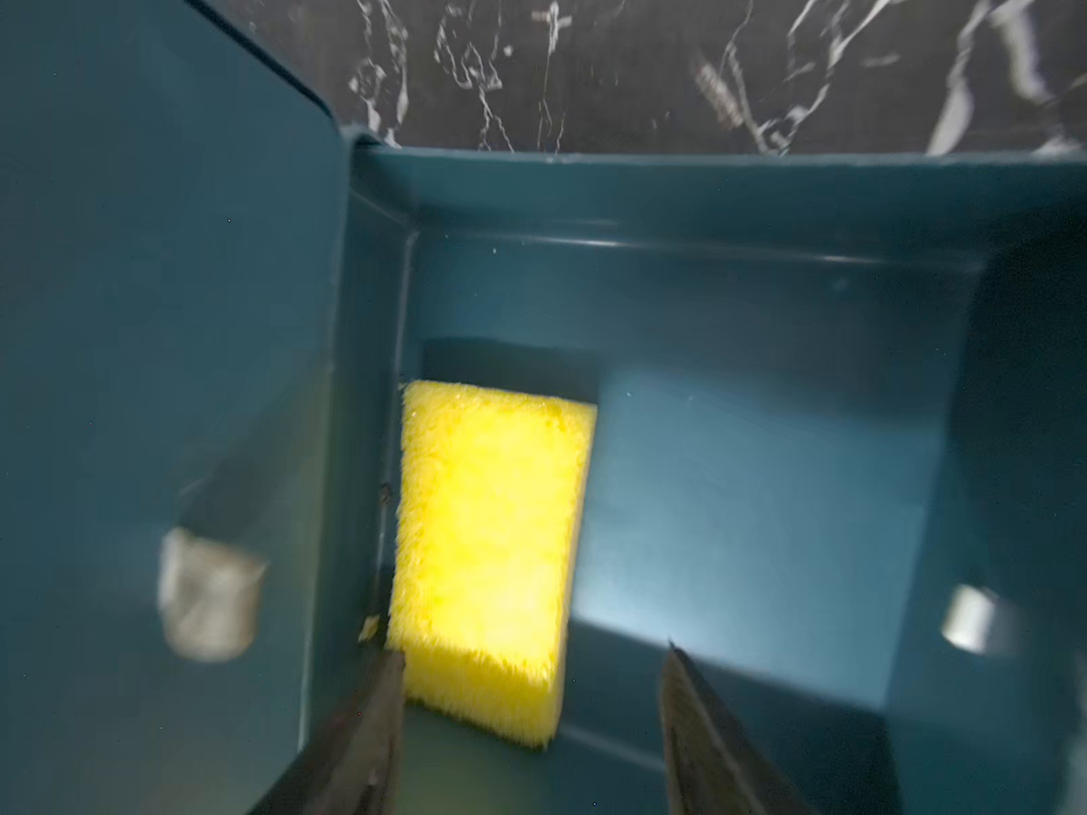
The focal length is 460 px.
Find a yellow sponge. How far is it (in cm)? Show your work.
Pixel: (496, 448)
Opposite edges: (462, 718), (501, 391)
Apparent size = sqrt((501 - 462)**2 + (718 - 391)**2) = 329 px
True size ~ 11.4 cm
Depth = focal length * true size / apparent size = 460 * 11.4 / 329 = 15.9 cm
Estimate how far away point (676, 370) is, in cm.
16.0
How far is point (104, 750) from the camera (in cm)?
7.6
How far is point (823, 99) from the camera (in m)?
0.145
